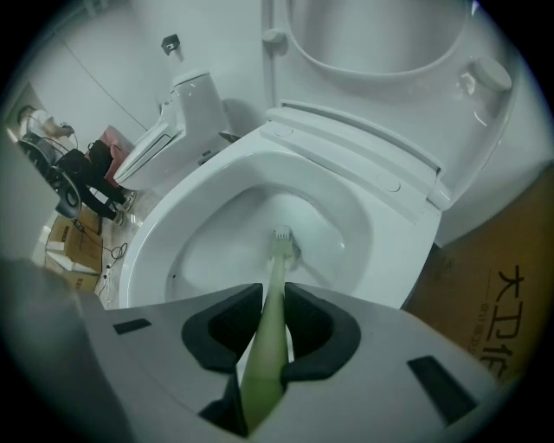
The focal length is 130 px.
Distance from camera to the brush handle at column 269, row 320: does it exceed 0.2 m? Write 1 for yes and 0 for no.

0

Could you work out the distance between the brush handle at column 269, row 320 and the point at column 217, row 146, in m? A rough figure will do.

0.84 m

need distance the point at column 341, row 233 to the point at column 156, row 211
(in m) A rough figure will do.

0.35 m

